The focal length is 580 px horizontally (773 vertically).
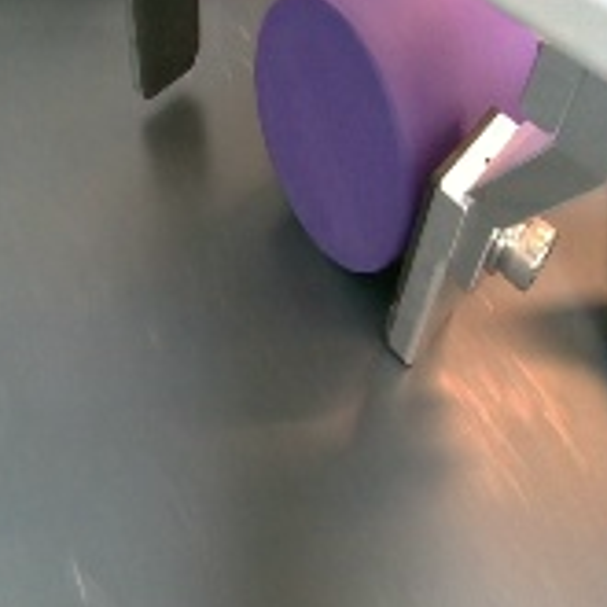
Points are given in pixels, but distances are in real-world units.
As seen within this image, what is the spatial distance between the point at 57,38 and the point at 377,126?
0.126 metres

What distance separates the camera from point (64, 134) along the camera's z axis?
0.529 feet

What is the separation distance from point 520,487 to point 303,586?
47 mm

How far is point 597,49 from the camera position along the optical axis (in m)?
0.064

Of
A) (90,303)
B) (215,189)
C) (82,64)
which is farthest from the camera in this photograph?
(82,64)

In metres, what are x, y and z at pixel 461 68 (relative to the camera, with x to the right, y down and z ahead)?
(0.030, -0.034, 0.115)

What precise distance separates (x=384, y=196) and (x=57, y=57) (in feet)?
0.397

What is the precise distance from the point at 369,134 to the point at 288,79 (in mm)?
24

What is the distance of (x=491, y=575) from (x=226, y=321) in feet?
0.221

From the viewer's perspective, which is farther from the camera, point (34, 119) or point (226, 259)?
point (34, 119)

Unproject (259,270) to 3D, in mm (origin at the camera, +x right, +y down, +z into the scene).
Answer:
(-11, -6, 142)

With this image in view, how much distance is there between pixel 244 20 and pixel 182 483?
128mm

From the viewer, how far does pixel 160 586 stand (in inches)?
4.13

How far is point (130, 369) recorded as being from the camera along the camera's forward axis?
0.414ft

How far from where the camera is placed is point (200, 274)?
0.140 metres

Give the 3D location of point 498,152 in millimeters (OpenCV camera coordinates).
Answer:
(36, -21, 111)

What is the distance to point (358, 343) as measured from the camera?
0.440 feet

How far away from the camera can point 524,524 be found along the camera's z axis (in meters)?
0.117

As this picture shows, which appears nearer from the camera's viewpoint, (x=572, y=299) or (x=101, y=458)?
(x=101, y=458)

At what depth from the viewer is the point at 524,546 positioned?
0.115 meters

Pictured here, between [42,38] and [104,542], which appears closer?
[104,542]

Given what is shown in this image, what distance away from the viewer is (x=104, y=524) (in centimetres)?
10.9

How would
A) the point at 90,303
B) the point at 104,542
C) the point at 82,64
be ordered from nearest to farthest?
the point at 104,542
the point at 90,303
the point at 82,64
